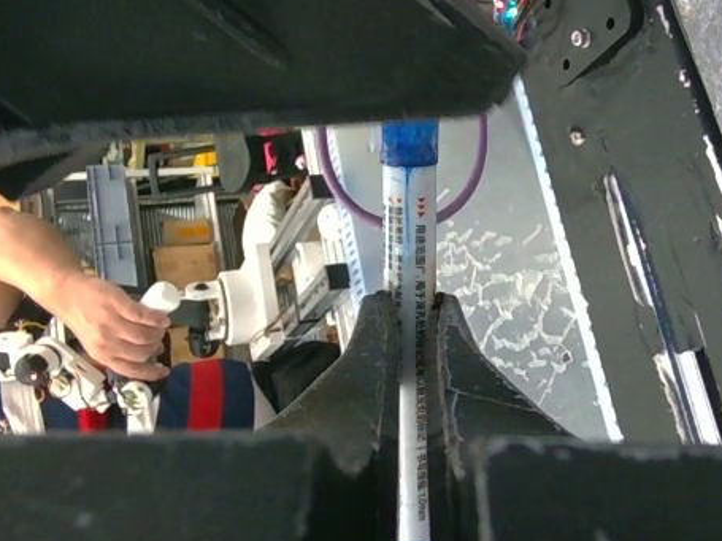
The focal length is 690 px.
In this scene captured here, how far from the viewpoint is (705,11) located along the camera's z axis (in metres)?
0.287

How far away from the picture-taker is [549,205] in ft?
1.332

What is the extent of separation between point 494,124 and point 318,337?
620mm

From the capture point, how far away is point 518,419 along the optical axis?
82 millimetres

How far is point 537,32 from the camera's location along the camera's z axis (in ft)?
1.275

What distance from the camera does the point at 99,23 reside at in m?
0.100

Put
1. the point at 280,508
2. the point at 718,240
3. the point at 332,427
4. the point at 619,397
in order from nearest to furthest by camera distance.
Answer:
the point at 280,508
the point at 332,427
the point at 718,240
the point at 619,397

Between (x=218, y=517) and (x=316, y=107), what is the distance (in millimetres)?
80

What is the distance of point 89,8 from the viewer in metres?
0.099

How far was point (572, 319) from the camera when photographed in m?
0.399

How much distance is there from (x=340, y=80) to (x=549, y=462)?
0.264ft

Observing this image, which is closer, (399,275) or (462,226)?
(399,275)

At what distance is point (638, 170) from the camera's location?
33.4cm

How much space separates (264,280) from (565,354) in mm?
648

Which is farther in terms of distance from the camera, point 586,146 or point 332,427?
point 586,146

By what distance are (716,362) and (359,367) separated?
0.864 feet

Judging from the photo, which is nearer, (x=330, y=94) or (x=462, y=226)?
(x=330, y=94)

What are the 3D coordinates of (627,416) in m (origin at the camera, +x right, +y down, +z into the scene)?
(0.145, 0.079, 0.363)

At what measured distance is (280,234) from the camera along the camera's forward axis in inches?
36.95

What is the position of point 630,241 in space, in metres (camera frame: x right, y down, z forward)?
(0.140, -0.015, 0.344)

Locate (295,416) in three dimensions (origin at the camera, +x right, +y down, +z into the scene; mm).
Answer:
(-8, 18, 86)

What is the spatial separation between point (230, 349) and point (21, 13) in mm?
1057

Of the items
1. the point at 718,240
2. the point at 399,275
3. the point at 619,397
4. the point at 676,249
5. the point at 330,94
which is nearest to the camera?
the point at 330,94
